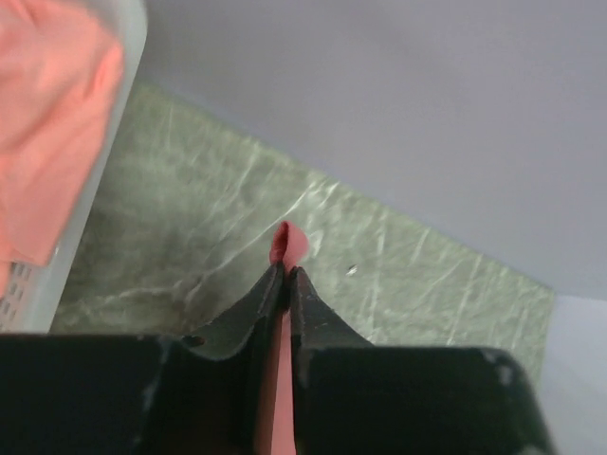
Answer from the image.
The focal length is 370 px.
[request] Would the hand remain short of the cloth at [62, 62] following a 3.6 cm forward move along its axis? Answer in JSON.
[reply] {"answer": true}
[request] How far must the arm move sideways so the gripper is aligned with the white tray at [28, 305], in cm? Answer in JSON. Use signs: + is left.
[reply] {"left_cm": 12.3}
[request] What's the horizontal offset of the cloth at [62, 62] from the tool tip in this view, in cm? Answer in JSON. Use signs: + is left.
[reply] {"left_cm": 10.2}
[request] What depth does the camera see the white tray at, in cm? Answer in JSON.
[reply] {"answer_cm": 17.3}
